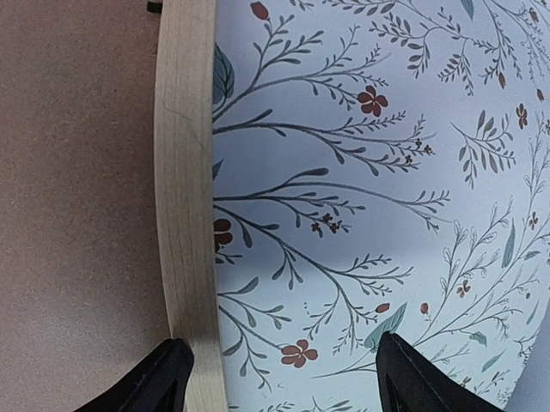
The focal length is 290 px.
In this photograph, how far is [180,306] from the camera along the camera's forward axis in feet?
0.305

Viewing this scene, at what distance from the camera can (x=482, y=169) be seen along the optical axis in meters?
0.142

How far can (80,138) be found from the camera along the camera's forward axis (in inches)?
3.23

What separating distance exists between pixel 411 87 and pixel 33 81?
0.533 feet

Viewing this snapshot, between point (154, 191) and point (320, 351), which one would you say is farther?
point (320, 351)

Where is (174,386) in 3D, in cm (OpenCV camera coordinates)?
(-3.4, 6.1, 8.1)

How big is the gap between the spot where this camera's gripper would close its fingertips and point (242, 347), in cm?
4.1

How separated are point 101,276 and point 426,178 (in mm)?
150

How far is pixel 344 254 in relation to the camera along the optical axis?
0.130 meters

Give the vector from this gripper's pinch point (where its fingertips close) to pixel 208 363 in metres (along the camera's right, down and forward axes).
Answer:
(-0.027, 0.008, 0.005)

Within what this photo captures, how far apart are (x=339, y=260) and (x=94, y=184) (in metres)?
0.105

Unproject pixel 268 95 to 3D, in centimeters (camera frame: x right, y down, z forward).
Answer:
(-0.3, -4.4, 11.3)

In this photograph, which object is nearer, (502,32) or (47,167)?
(47,167)

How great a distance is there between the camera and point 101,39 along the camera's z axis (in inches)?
3.07

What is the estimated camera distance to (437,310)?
5.90 inches

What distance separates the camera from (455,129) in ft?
0.439

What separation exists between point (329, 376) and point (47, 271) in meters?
0.146

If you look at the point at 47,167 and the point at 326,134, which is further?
the point at 326,134

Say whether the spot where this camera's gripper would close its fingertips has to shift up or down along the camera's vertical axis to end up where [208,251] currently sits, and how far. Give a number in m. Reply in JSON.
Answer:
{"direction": "up", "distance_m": 0.037}

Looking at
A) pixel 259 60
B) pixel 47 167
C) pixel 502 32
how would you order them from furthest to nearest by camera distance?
pixel 502 32 → pixel 259 60 → pixel 47 167

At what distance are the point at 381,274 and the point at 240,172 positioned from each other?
0.084 meters

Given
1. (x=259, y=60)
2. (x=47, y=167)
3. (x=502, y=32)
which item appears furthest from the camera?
(x=502, y=32)

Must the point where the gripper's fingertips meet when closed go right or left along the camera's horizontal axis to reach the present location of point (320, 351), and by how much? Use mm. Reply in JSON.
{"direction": "right", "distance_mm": 21}

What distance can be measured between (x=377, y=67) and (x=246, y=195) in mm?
84

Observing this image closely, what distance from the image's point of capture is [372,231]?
131mm

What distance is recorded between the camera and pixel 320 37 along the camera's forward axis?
0.113 meters

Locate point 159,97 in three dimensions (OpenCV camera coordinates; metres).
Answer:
(-0.036, -0.033, 0.082)
